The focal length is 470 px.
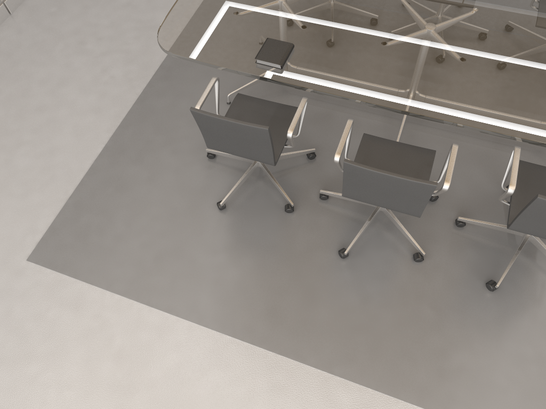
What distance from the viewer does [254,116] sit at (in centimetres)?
280

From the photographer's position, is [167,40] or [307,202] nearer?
[167,40]

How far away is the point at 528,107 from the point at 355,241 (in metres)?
1.12

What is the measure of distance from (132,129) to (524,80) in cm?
248

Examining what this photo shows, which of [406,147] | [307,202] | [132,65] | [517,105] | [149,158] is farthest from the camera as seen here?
[132,65]

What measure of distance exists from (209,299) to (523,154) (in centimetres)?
220

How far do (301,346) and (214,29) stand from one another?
73.6 inches

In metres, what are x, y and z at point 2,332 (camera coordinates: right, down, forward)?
(-1.52, 0.72, 2.65)

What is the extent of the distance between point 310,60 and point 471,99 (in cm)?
87

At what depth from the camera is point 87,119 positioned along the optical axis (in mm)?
3439

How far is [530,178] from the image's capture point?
2480 mm

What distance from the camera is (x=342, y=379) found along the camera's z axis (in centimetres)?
242

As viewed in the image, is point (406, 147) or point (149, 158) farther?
point (149, 158)

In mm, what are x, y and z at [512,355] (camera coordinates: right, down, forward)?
(1234, 778, 2434)

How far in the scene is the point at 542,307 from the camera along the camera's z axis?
2.55 m

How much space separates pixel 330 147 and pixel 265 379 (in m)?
1.54

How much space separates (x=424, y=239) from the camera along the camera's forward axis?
110 inches

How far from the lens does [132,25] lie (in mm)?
3950

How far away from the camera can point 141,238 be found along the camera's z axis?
2903 mm

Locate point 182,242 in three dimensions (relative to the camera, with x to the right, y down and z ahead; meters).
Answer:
(-0.55, 0.23, 2.88)

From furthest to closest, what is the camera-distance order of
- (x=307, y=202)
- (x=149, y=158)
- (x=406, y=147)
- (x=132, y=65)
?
(x=132, y=65)
(x=149, y=158)
(x=307, y=202)
(x=406, y=147)

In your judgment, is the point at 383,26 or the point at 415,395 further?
the point at 383,26

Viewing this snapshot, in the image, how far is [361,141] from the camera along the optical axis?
2.66 metres
